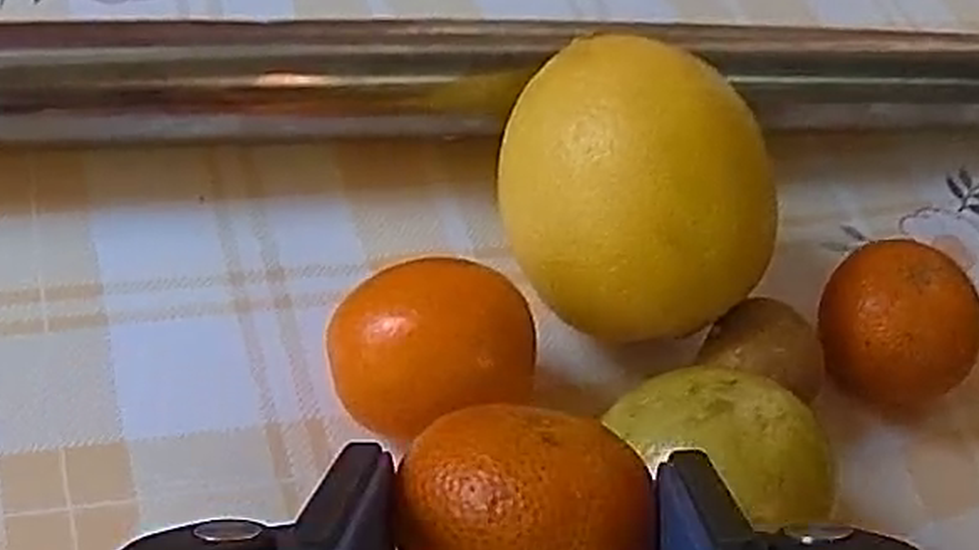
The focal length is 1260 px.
Question: Printing this photo line by line beginning at the top, would the orange at (433, 334) start printing later than the lemon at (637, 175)?
(A) no (B) yes
Answer: B

Question: If the robot turns its camera a little to the right, does the lemon move toward the middle of the view?
(A) yes (B) no
Answer: A

Question: If you number the objects in this photo along a horizontal line so that the orange at (433, 334) gets a larger number than the lemon, do you start counting from the left or right?
(A) left (B) right
Answer: B

Question: Reading the picture as a north-up map, is the lemon further south than the orange at (433, 334)?
(A) no (B) yes
Answer: A

